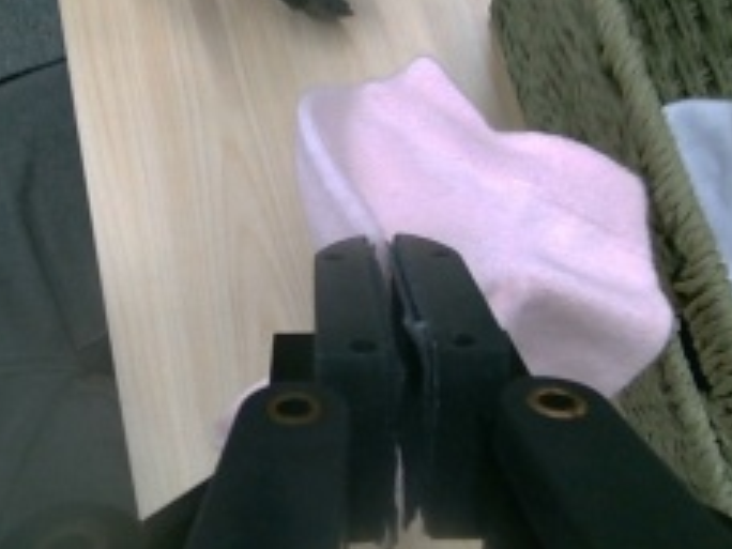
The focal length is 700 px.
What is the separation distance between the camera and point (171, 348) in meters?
0.294

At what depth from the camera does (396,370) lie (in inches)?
3.31

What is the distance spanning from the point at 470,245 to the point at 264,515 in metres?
0.088

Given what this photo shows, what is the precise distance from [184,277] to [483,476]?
238 millimetres

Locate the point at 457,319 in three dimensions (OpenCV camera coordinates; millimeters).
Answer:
(11, 6, 87)

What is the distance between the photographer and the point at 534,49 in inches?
9.41

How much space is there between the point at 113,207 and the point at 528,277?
23.4 cm

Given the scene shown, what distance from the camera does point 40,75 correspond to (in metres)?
0.430

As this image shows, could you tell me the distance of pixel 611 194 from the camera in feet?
0.483

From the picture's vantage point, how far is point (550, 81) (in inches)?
9.00

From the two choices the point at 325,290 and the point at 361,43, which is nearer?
the point at 325,290

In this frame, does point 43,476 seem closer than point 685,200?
No

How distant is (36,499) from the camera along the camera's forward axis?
1.247ft

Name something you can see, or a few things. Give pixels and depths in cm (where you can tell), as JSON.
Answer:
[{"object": "woven green basket", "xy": [585, 94], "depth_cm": 19.6}, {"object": "pink sock", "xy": [476, 210]}]

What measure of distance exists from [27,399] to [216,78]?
0.222 meters

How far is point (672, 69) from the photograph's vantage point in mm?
277

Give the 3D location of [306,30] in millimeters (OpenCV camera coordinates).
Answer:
(-27, -111, 312)

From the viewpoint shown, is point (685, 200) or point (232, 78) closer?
point (685, 200)
